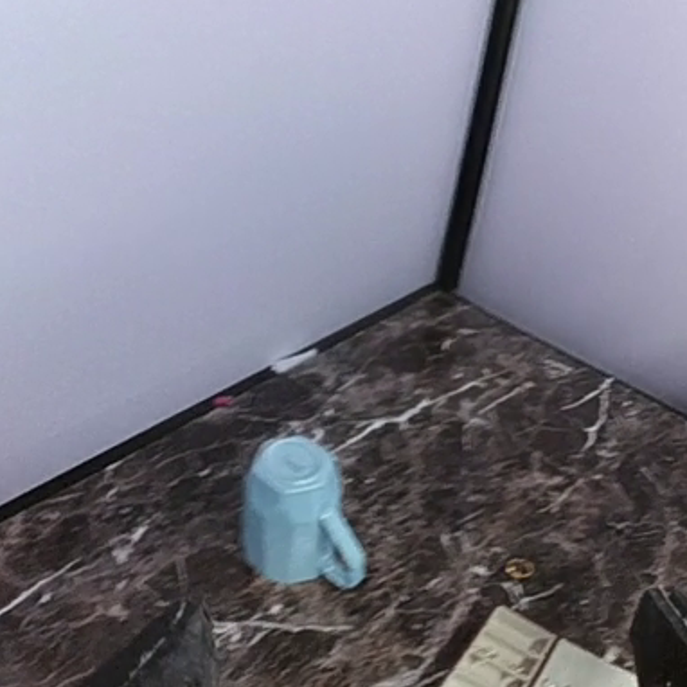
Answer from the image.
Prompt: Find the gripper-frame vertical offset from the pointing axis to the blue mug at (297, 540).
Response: Down 10.2 inches

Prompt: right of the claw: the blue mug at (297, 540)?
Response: No

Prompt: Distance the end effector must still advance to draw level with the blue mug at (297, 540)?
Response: Approximately 10.7 inches

